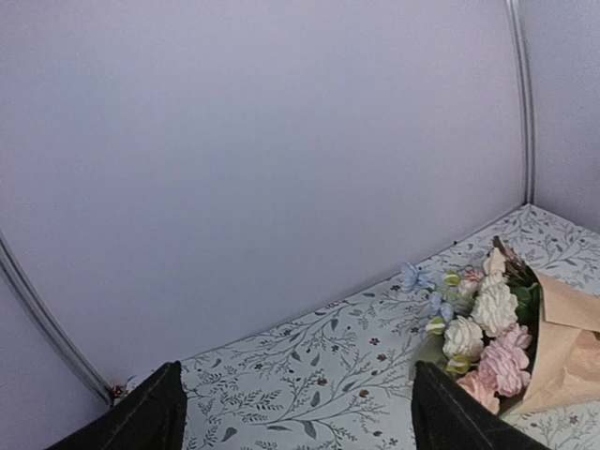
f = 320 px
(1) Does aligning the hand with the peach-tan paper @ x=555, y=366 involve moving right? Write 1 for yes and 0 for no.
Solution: 1
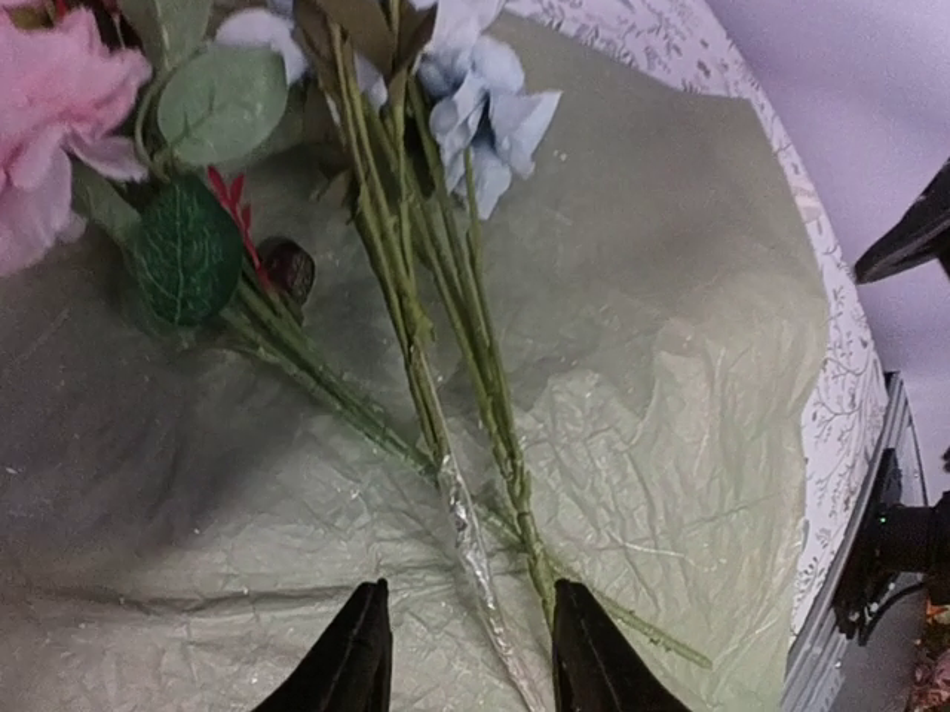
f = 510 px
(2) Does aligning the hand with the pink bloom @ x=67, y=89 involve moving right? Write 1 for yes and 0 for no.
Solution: 0
